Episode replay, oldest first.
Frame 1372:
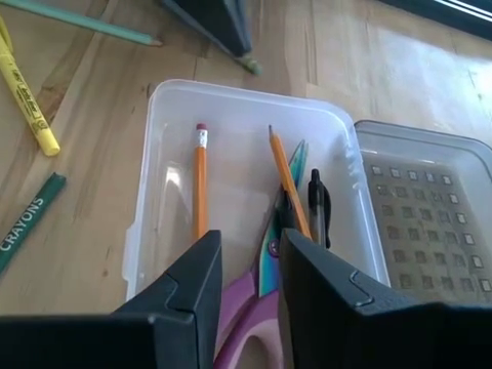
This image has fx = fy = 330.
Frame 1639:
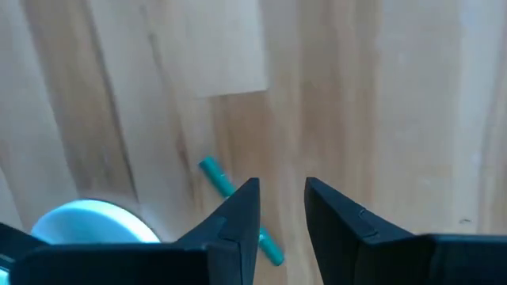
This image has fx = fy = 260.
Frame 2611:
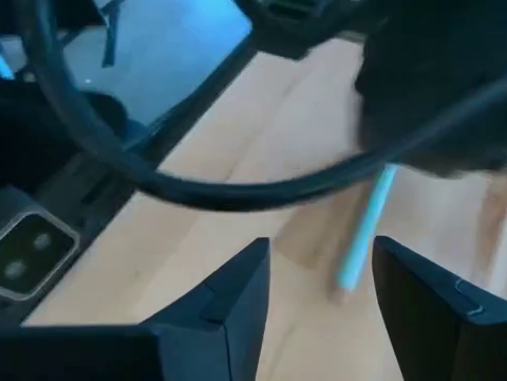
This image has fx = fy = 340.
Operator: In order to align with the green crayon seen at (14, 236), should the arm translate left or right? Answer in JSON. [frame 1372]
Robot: {"answer": "left"}
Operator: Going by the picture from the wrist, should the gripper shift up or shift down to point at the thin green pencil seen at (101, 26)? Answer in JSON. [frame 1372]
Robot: {"answer": "up"}
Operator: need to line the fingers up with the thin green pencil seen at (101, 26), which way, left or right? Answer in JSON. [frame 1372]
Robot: {"answer": "left"}
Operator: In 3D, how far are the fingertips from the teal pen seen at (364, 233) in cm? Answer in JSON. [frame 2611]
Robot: {"answer_cm": 11.2}
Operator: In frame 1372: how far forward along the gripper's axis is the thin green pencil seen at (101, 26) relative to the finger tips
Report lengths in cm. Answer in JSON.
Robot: {"answer_cm": 18.5}
